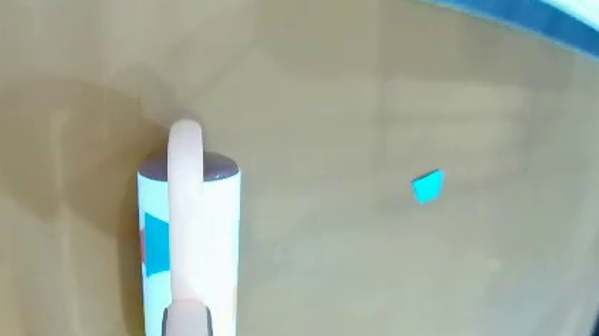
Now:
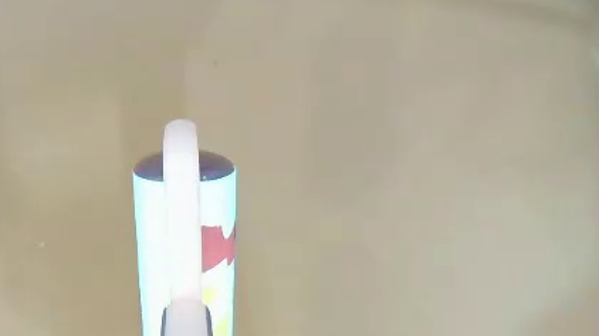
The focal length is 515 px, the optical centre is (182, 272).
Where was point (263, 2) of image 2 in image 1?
out of view
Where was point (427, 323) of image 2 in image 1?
out of view
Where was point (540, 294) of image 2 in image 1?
out of view
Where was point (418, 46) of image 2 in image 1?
out of view
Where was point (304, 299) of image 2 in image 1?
out of view
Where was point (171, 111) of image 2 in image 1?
out of view
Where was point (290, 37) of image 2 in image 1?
out of view
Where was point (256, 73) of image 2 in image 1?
out of view
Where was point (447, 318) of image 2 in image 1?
out of view
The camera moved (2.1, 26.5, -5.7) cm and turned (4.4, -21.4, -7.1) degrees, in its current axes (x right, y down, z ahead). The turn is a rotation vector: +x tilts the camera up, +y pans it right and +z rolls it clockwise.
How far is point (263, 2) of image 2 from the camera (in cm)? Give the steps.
In image 1: out of view, so can't triangulate
Estimated depth ≈ 30.8 cm
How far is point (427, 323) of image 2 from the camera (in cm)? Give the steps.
In image 1: out of view, so can't triangulate
Estimated depth ≈ 41.4 cm
